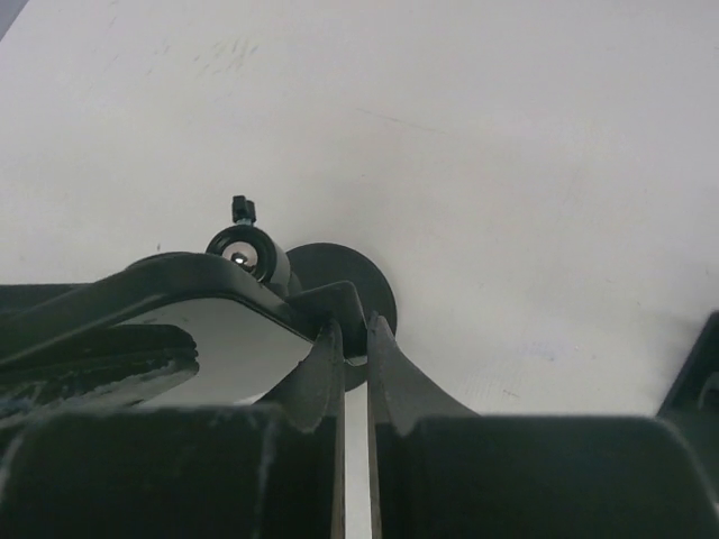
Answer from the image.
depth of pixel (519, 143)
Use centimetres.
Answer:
approximately 34.6 centimetres
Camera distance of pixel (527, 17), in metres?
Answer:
approximately 0.378 metres
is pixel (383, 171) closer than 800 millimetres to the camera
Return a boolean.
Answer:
true
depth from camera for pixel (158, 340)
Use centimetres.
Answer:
approximately 10.2 centimetres
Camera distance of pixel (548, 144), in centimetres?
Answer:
approximately 34.2 centimetres
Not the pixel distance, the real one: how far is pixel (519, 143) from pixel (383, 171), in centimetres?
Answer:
approximately 11.0 centimetres
